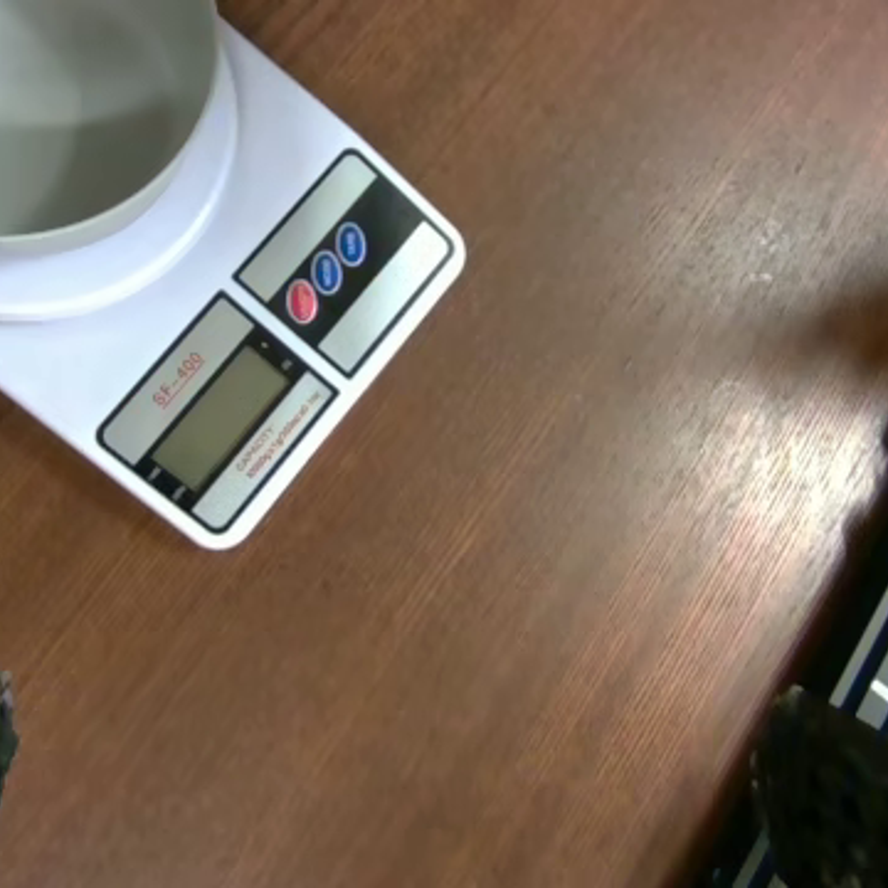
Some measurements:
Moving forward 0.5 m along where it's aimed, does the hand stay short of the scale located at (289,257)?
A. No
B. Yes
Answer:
A
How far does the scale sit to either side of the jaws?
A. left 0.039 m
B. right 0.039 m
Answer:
A
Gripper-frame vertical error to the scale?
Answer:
up 0.005 m
